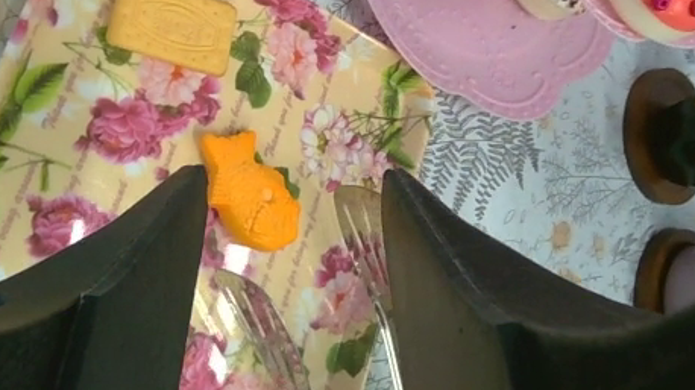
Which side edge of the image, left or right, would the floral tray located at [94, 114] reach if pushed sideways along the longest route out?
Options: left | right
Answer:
right
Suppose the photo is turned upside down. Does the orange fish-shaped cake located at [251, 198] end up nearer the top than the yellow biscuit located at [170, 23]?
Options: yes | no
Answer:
yes
